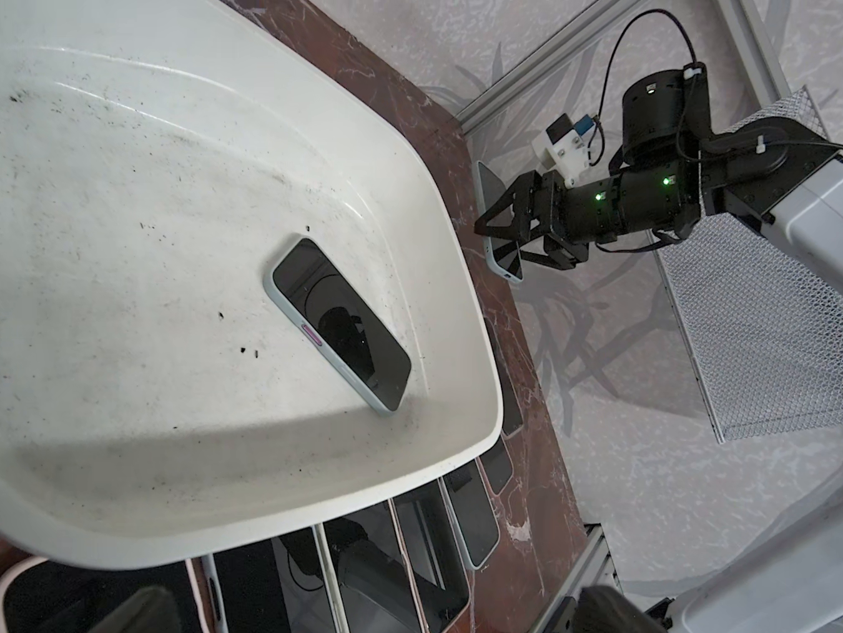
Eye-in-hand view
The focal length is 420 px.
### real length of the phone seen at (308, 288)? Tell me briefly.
It comes to about 14.9 cm.

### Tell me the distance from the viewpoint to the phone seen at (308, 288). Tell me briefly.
About 32.8 cm.

